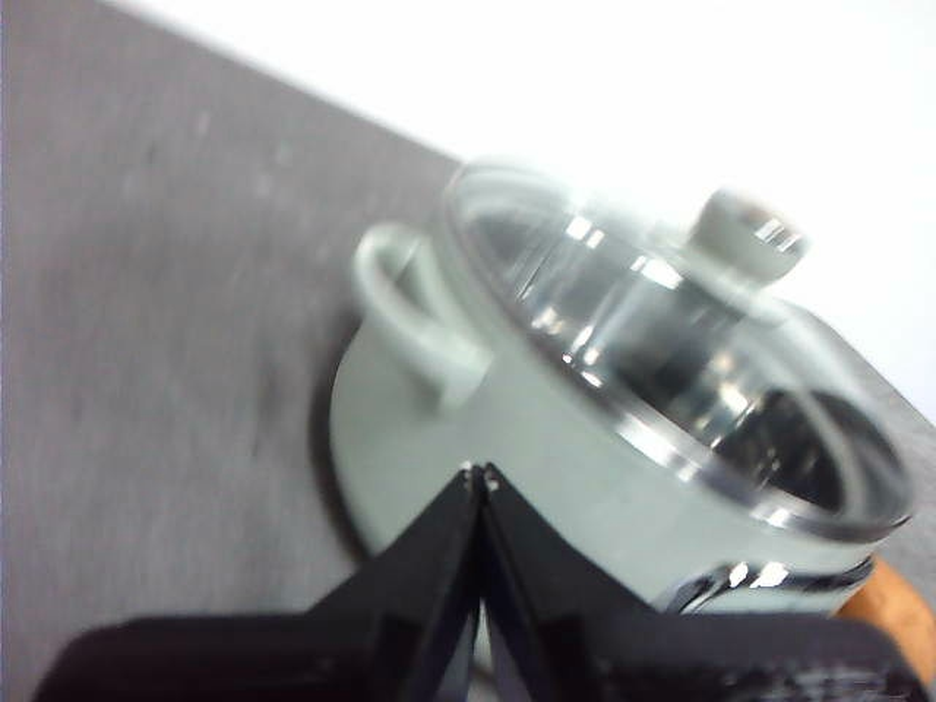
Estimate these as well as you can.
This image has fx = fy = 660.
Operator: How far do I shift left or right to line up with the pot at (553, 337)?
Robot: 2.5 cm to the right.
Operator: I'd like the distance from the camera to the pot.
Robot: About 21.8 cm.
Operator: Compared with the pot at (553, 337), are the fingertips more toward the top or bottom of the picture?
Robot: Bottom.
